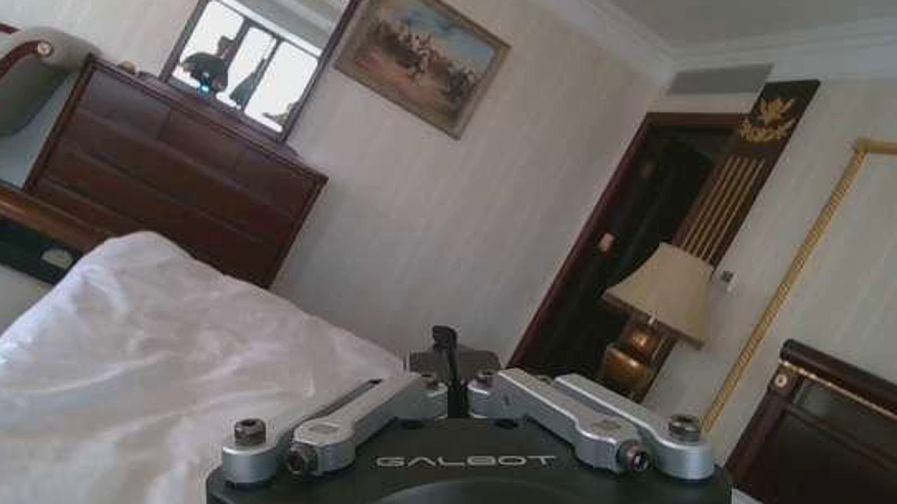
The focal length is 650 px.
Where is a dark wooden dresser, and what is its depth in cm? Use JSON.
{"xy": [137, 156], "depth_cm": 286.2}
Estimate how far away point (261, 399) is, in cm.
100.8
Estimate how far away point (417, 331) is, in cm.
381.9
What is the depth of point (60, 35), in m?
2.554
